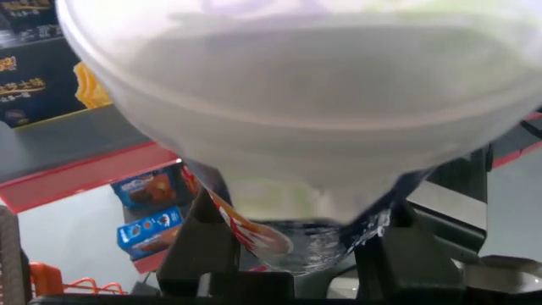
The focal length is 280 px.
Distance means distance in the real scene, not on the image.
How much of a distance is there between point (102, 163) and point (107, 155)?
11mm

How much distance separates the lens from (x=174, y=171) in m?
0.60

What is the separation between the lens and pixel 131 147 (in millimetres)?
359

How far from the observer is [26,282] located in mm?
324

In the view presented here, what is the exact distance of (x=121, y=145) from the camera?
35.9 cm

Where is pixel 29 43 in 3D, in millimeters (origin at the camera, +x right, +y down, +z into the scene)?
(-255, -117, 294)

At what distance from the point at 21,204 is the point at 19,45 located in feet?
0.59

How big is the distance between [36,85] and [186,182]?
1.118 ft

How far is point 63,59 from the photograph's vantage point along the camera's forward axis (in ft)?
1.05

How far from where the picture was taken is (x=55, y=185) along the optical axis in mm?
336

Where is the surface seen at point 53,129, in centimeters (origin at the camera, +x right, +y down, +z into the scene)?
(-28.4, -3.4, 36.3)

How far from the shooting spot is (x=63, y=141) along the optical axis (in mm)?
353

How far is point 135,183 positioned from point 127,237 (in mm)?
112

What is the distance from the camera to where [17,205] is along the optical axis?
12.89 inches

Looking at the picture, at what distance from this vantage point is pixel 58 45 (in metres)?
0.31

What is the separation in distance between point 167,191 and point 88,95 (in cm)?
29.9

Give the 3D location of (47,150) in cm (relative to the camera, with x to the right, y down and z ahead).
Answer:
(-27.5, -0.6, 34.3)

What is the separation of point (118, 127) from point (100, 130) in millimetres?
22
